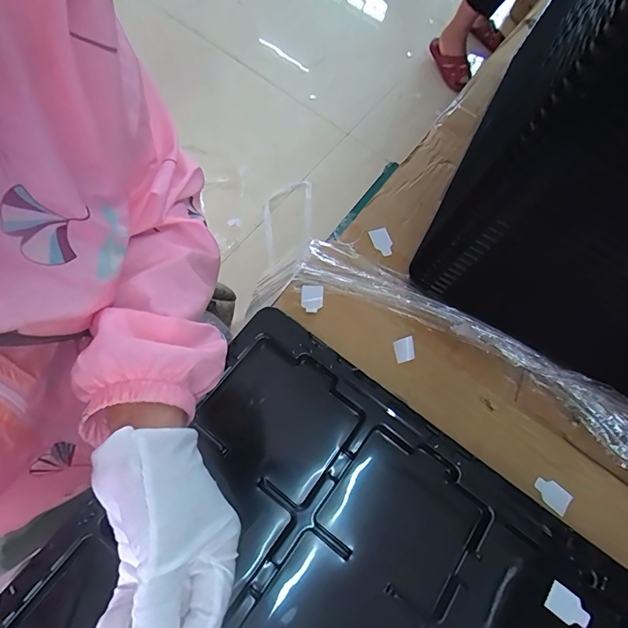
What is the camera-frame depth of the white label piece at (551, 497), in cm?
31.3
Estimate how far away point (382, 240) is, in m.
0.38
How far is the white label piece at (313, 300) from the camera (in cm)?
34.1
